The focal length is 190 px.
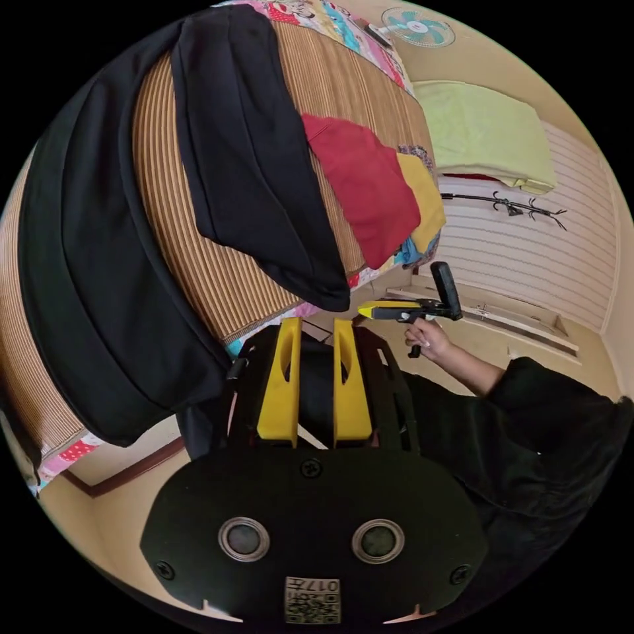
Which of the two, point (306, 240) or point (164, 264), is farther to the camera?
point (306, 240)

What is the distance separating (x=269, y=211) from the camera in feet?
0.682

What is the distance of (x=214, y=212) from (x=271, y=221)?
2.84 inches

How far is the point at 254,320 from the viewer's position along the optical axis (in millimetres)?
262

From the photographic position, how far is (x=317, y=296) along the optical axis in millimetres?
292

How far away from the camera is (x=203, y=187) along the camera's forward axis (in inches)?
5.96

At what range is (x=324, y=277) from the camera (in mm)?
282

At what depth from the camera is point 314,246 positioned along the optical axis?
0.273m

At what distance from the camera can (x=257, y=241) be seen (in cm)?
21.0

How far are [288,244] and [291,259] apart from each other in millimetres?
20

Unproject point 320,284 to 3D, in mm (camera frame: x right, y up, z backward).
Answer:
(1, 62, -288)

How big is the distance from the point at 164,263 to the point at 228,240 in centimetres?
7.9

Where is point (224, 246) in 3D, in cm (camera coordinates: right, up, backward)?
(-12.0, 9.8, -20.4)

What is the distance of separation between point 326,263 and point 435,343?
302mm

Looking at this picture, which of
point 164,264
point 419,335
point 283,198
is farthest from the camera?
point 419,335

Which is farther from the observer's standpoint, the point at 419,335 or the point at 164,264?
the point at 419,335

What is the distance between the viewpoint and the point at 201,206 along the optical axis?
16.0 centimetres
